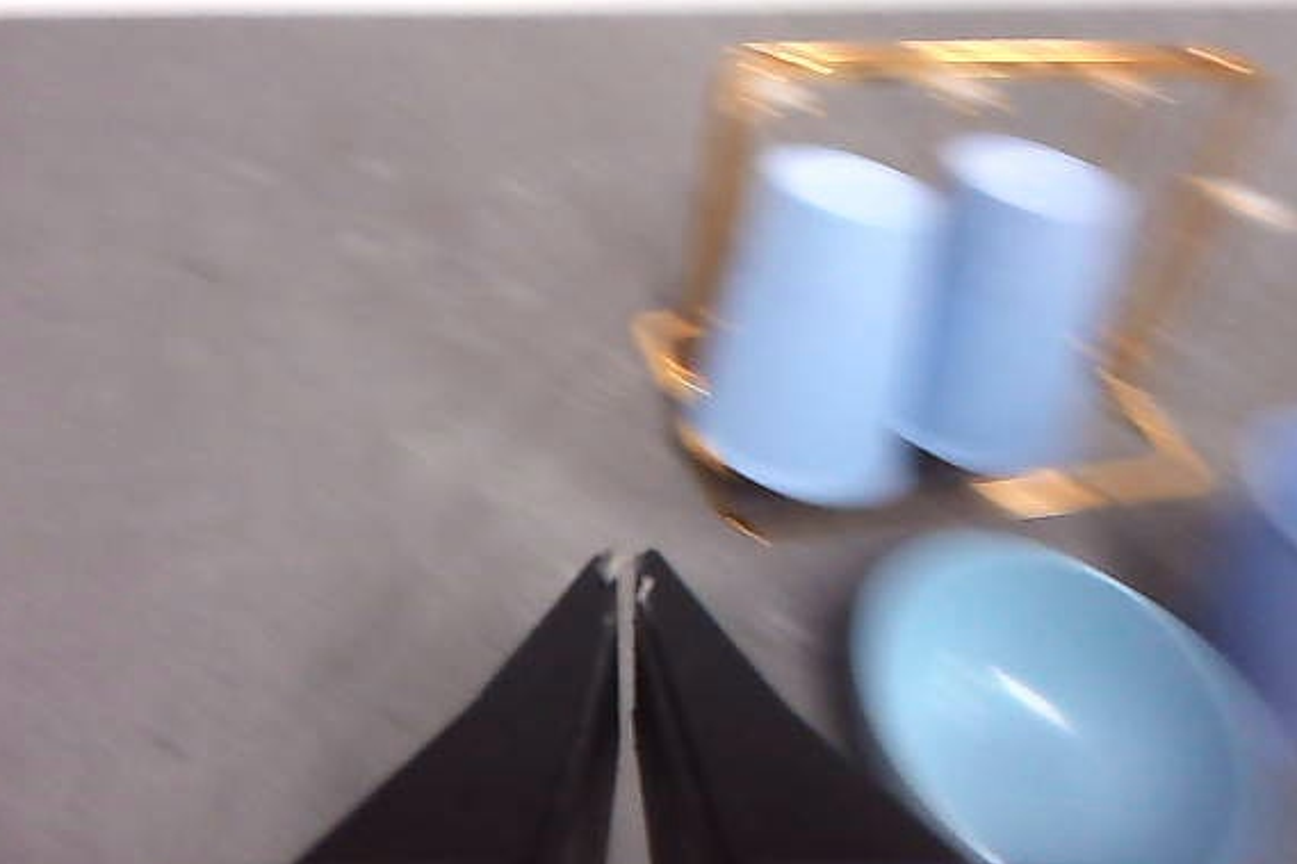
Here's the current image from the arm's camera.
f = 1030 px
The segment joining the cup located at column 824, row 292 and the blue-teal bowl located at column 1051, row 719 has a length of 17 cm.
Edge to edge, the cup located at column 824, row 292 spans 7 cm.
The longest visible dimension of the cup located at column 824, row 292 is 13 cm.
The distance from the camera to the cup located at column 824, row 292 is 36 cm.
